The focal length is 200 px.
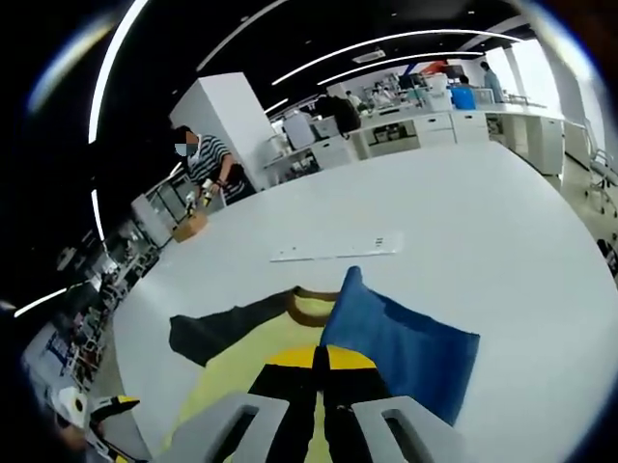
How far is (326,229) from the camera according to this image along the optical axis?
49.2 cm

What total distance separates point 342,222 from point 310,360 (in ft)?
1.387

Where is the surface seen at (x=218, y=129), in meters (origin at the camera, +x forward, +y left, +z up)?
(2.139, 1.312, 1.601)

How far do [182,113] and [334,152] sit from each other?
2.430 m

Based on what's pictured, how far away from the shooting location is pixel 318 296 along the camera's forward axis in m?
0.325

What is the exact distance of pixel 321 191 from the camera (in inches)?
28.32

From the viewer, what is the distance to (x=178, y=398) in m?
0.245

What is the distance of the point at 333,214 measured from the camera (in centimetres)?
53.7

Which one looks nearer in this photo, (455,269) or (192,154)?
(455,269)

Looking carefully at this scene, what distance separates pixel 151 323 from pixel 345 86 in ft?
21.348

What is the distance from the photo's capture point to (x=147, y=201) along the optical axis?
4.078m

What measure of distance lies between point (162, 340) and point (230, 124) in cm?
271.3

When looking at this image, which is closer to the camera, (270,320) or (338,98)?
(270,320)

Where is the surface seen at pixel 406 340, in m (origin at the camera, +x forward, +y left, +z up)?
(0.197, -0.099, -0.102)

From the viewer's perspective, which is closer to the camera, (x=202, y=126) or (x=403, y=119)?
(x=403, y=119)

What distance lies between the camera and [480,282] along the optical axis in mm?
213

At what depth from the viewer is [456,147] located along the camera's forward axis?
1.911ft

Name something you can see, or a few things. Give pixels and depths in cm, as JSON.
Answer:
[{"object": "striped shirt", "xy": [208, 164], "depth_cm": 129.0}, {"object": "cardboard box", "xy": [190, 227], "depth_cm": 112.3}, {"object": "thin white strip", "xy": [338, 251], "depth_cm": 40.3}, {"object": "blue sleeve", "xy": [406, 338], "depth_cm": 20.1}, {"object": "brown collar", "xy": [309, 309], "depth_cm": 30.9}]
